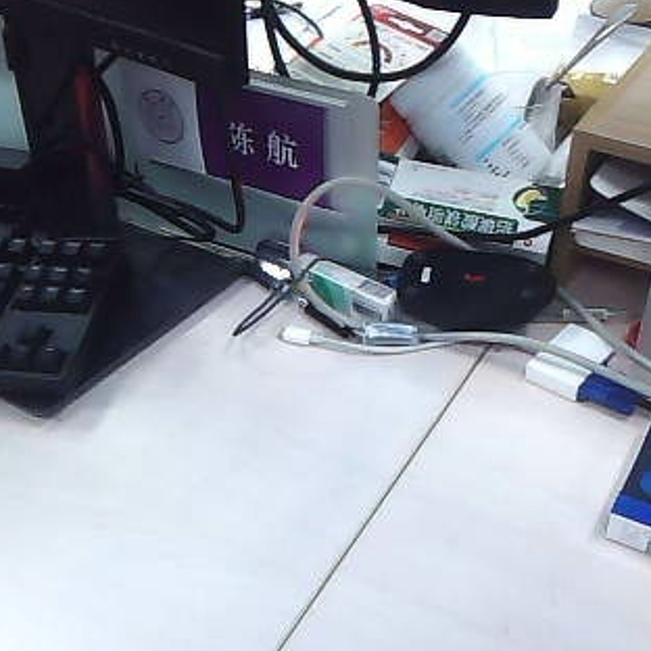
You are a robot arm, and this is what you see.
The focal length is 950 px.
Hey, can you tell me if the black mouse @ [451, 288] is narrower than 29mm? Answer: No.
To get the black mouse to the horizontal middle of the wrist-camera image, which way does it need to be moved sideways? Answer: Left.
